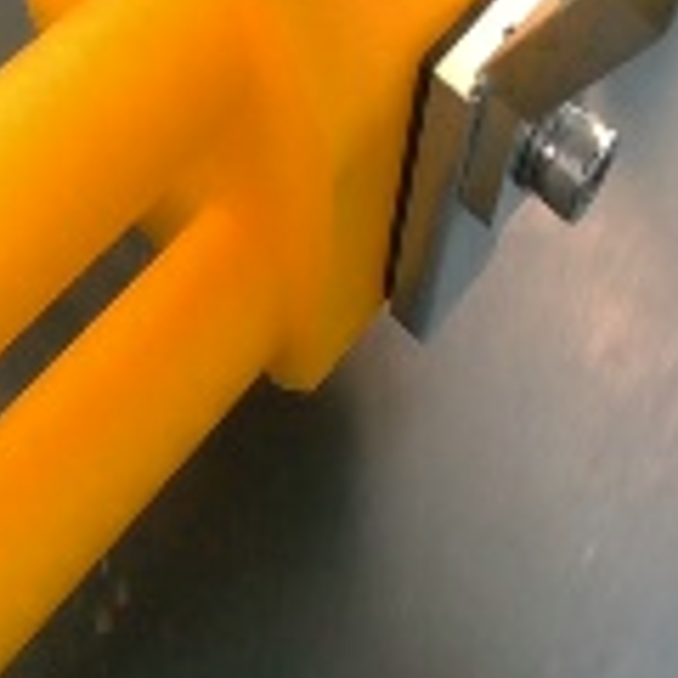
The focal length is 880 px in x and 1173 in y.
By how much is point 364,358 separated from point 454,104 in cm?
6.0

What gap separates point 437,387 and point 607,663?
0.143 feet

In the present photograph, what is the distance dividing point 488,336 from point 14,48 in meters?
0.113

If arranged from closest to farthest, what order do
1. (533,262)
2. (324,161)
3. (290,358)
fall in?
(324,161)
(290,358)
(533,262)

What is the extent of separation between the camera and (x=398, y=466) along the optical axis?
0.511 feet

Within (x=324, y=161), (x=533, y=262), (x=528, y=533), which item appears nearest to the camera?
(x=324, y=161)

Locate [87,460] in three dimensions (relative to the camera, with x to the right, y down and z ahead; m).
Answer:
(-0.031, 0.011, 0.108)

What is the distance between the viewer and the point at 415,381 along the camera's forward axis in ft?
0.538

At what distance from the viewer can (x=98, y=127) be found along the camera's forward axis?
0.323 ft

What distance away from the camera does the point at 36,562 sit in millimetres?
105

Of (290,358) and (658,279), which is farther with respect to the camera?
(658,279)

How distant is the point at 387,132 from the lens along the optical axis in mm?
115

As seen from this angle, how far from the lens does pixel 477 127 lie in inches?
4.41

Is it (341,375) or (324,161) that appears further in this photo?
(341,375)

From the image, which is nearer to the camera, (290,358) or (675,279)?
(290,358)

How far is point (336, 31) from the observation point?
0.108m

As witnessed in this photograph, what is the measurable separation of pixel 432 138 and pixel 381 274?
0.079ft

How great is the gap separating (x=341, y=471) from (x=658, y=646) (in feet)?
0.176

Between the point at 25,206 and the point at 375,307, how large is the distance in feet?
0.197

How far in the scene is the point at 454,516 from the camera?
0.153 metres

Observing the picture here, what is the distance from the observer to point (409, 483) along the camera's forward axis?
6.09 inches

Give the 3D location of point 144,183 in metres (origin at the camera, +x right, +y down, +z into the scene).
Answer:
(-0.024, -0.014, 0.105)

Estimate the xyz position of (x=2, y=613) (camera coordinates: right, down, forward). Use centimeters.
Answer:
(-4.0, 2.5, 10.3)
